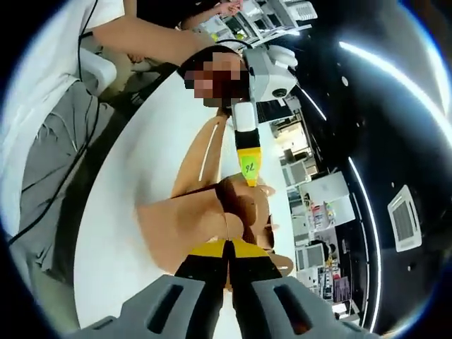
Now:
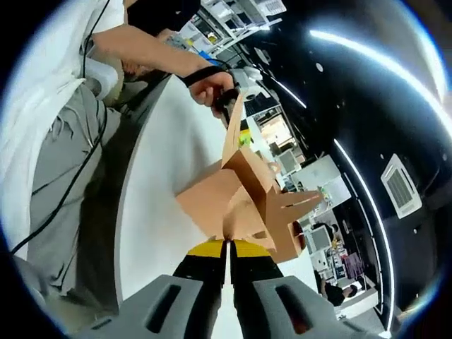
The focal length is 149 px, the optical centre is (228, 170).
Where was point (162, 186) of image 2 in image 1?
[121, 204]
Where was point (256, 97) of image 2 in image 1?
[270, 104]
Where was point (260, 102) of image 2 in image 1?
[273, 110]
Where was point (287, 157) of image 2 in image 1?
[299, 166]
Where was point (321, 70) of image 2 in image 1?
[346, 85]
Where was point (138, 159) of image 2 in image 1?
[101, 175]
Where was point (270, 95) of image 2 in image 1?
[285, 104]
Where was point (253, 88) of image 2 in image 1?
moved
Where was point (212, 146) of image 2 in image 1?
hidden
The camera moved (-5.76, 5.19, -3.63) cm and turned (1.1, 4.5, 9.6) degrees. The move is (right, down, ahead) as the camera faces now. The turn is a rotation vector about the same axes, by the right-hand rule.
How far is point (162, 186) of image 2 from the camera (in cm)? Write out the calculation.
Same point in image 1: (121, 204)
Lens distortion: too large to triangulate
Depth ≈ 18.0 cm
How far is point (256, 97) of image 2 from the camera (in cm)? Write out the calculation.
Same point in image 1: (270, 104)
Lens distortion: too large to triangulate
Depth ≈ 82.4 cm
